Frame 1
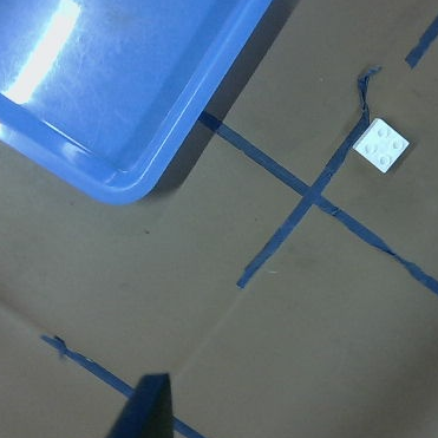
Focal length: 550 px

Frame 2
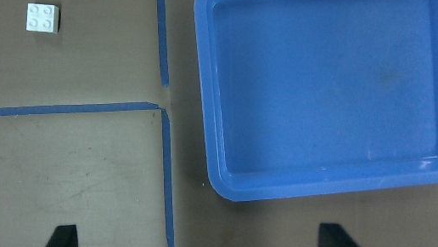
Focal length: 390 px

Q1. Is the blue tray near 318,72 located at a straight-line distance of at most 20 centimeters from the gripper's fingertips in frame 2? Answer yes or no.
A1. No

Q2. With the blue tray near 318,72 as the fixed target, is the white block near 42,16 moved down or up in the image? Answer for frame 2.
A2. Down

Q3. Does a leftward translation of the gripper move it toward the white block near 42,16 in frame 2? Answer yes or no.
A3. Yes

